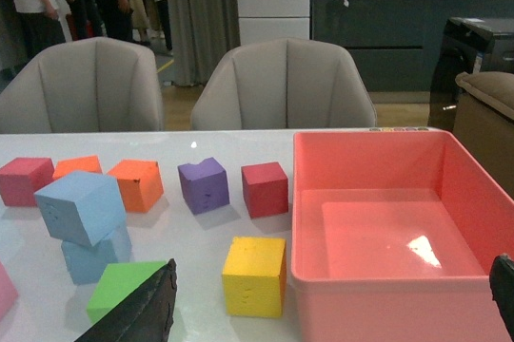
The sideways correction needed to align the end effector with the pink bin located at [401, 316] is 0.095m to the right.
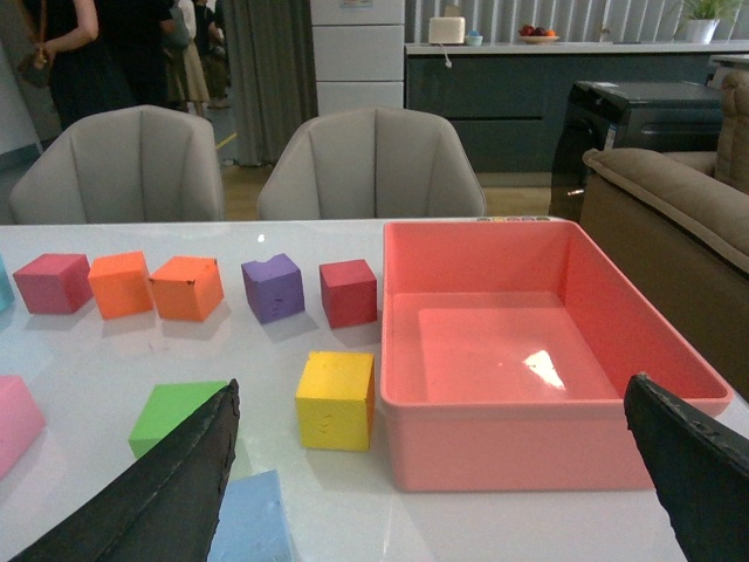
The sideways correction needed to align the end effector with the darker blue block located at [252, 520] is 0.085m to the left.
